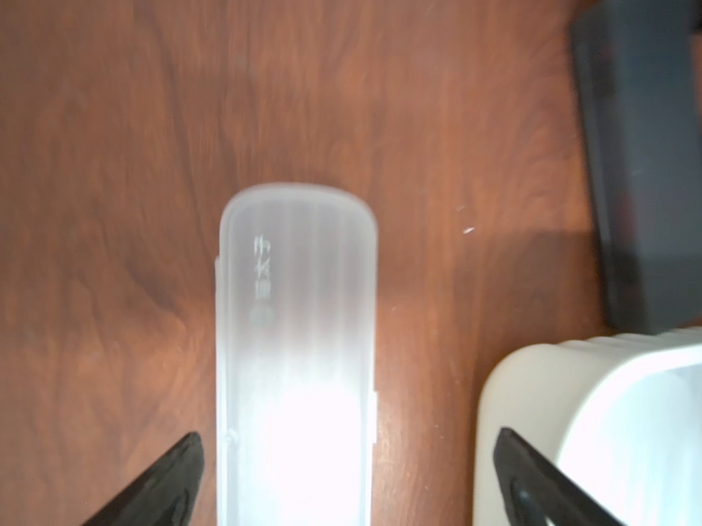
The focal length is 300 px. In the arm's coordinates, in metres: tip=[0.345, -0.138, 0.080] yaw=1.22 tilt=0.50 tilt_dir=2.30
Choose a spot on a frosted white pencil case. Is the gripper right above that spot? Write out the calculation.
Frosted white pencil case: at (297, 320)
Where the gripper would land: (320, 368)
Error right in the image ≈ -0.012 m
Error up in the image ≈ 0.025 m
Image right, in the arm's axes = (cos(yaw), sin(yaw)) = (cos(1.22), sin(1.22)) = (0.344, 0.939)
Image up, in the arm's axes = (-sin(yaw), cos(yaw)) = (-0.939, 0.344)
Move = error right × image right + error up × image up = -0.012 × (0.344, 0.939) + 0.025 × (-0.939, 0.344) = (-0.028, -0.003) m
Goal = tip + move = (0.345, -0.138) + (-0.028, -0.003) = (0.317, -0.141) m
Length of the move = √((-0.028)² + (-0.003)²) = 0.028 m
Lined up (within 0.02 m)? 0.028 ≥ 0.02, so no
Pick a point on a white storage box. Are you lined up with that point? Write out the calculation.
White storage box: at (531, 374)
Where the gripper would land: (320, 368)
Error right in the image ≈ 0.106 m
Error up in the image ≈ -0.002 m
Image right, in the arm's axes = (cos(yaw), sin(yaw)) = (cos(1.22), sin(1.22)) = (0.344, 0.939)
Image up, in the arm's axes = (-sin(yaw), cos(yaw)) = (-0.939, 0.344)
Move = error right × image right + error up × image up = 0.106 × (0.344, 0.939) + (-0.002) × (-0.939, 0.344) = (0.038, 0.099) m
Goal = tip + move = (0.345, -0.138) + (0.038, 0.099) = (0.383, -0.039) m
Length of the move = √(0.038² + 0.099²) = 0.106 m
Lined up (within 0.02 m)? 0.106 ≥ 0.02, so no
